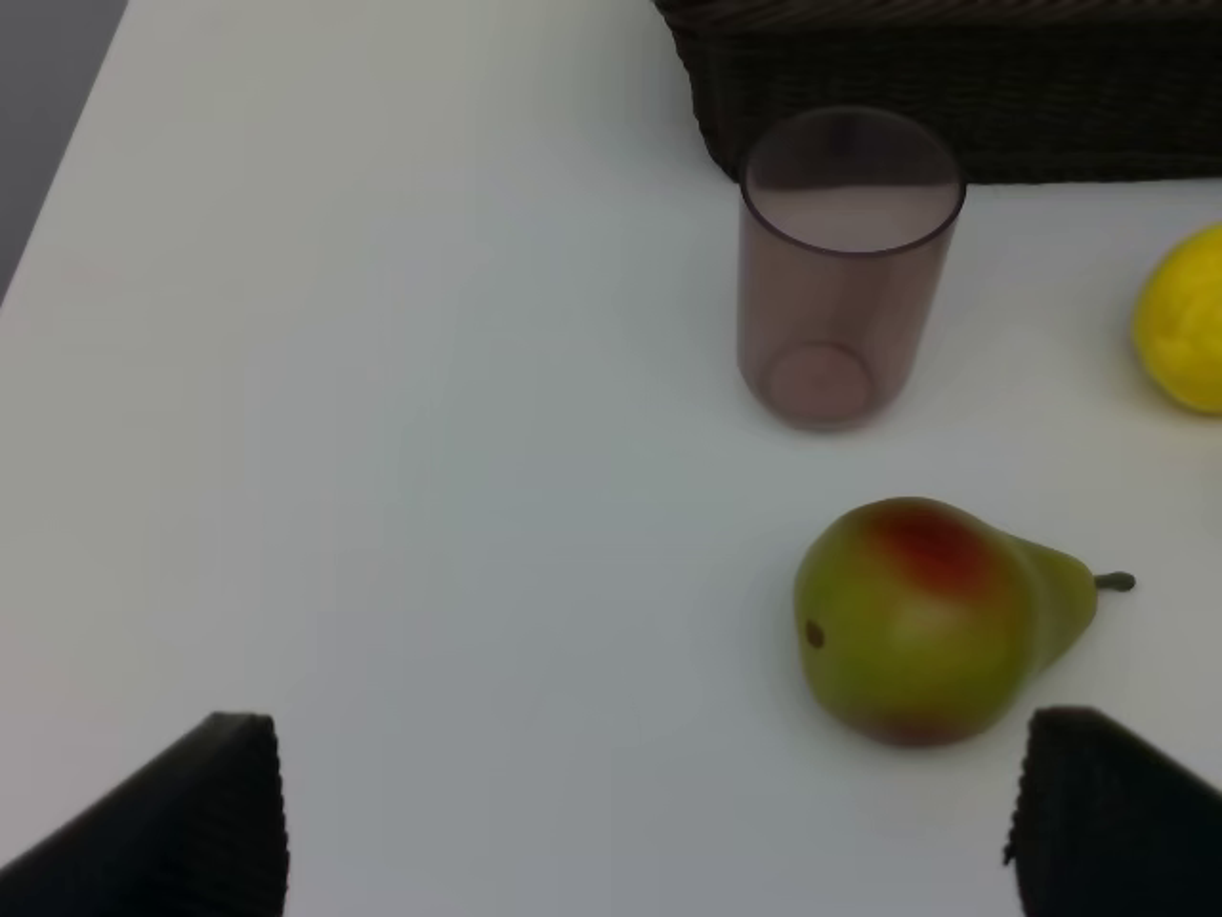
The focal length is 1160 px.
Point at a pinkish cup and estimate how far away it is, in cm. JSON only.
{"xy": [846, 258], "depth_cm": 29.7}
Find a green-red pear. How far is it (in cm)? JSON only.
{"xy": [932, 614], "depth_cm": 27.6}
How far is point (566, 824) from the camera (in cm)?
30.6
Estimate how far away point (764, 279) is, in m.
0.323
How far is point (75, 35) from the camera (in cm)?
67.2
